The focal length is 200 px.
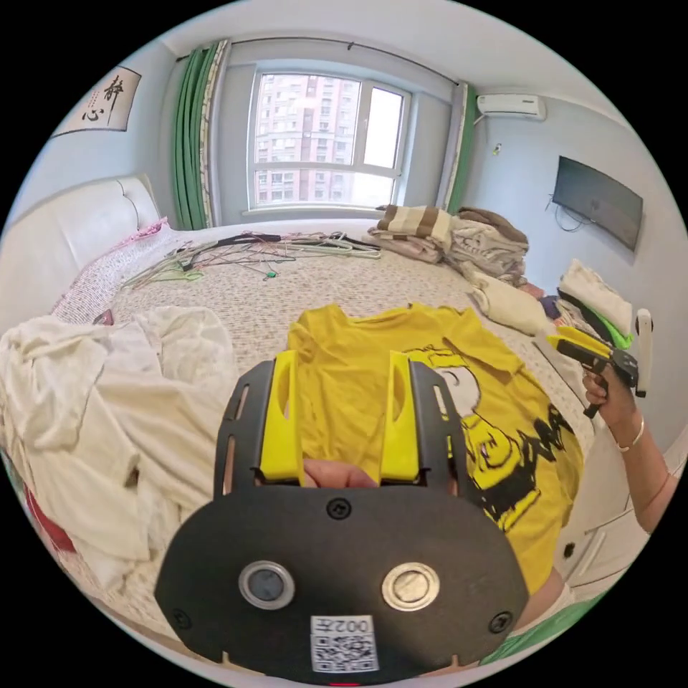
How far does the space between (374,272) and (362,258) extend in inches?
5.59

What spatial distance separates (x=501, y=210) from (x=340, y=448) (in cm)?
289.8

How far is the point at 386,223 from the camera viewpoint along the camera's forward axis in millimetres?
836

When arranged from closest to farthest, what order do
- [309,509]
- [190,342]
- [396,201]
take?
[309,509], [190,342], [396,201]

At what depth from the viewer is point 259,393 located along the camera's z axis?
86mm

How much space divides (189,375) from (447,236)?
1.025m

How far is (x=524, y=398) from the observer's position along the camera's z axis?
1.008ft

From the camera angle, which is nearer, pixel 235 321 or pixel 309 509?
pixel 309 509

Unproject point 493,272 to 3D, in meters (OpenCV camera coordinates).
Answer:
(0.622, -0.334, 0.692)

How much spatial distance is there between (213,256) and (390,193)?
2.528 meters

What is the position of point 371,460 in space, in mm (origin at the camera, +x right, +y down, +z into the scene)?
(31, 141, 238)

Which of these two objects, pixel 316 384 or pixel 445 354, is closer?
pixel 316 384

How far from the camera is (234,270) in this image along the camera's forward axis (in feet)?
2.057

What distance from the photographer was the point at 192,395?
21.0cm

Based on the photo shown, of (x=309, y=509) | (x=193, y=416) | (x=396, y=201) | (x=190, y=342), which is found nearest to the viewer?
(x=309, y=509)

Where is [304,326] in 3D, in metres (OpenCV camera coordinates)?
(-0.084, -0.049, 0.394)

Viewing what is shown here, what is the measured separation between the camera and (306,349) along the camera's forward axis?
1.130ft

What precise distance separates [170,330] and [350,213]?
7.688 feet

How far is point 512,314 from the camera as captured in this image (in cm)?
50.7

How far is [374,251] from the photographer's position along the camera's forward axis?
81.6cm

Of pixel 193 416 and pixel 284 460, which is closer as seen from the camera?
pixel 284 460

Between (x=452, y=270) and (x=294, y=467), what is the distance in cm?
100.4

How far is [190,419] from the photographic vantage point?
0.633ft
